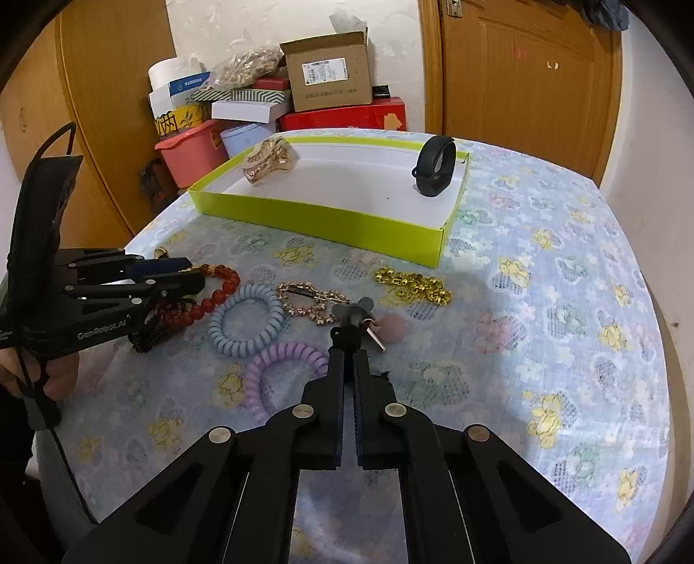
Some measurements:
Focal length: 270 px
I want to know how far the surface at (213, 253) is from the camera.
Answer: 8.5 in
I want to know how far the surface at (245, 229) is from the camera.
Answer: 9.1 in
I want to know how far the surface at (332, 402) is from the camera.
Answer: 3.3 in
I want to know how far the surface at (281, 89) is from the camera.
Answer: 23.9 in
